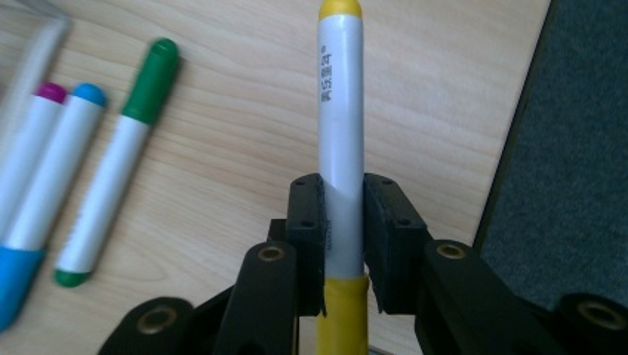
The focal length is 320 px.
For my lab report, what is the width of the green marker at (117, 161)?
approximately 1.6 cm

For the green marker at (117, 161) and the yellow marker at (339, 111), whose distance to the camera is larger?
the green marker

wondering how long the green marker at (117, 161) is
approximately 13.3 cm

